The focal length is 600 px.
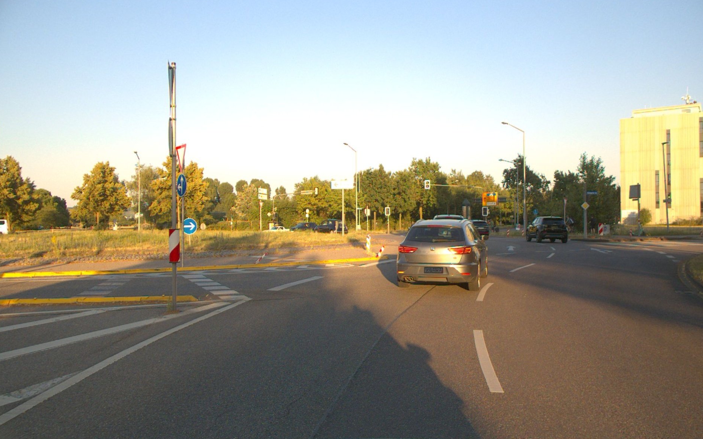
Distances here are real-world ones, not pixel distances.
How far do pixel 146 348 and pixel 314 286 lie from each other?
6024 millimetres

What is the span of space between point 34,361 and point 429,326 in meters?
4.88

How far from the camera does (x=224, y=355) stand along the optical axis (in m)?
6.63

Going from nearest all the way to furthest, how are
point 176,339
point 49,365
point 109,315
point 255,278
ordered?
point 49,365 < point 176,339 < point 109,315 < point 255,278

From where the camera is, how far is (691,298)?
11.7 metres

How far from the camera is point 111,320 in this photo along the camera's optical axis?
8489 millimetres

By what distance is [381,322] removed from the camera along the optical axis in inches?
345

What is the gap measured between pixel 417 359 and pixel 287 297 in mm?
4792

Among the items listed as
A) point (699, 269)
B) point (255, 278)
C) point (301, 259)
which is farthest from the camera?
point (301, 259)

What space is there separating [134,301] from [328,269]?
7.01 m

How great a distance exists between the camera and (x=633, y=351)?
7062mm

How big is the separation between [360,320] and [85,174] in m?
78.8

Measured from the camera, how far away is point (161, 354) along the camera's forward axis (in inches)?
255

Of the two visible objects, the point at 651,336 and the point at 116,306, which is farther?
the point at 116,306

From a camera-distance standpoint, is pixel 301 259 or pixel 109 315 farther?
pixel 301 259

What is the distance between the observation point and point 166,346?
6.93m

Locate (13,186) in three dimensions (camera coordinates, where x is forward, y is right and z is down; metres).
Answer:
(73.44, -41.00, -3.79)

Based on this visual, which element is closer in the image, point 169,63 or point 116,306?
point 169,63

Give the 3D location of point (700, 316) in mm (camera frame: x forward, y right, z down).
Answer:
(9570, 5567, 1477)

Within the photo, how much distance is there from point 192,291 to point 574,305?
7065 millimetres

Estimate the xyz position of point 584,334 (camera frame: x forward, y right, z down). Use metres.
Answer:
(8.04, 3.11, 1.47)

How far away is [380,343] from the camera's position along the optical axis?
724cm

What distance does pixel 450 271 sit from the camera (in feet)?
37.8
